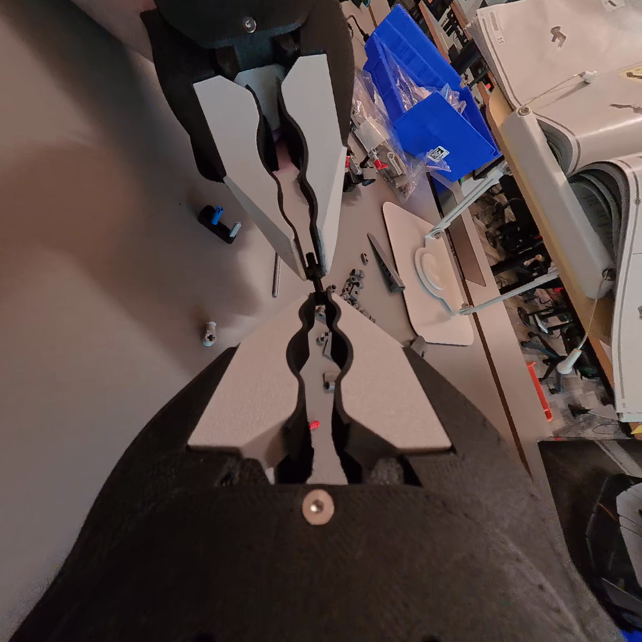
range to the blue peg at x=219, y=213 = 0.205 m
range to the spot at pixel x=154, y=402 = 0.159 m
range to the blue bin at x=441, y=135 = 0.512 m
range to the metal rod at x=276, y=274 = 0.240 m
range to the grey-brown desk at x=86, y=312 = 0.154 m
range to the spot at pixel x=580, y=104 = 0.275 m
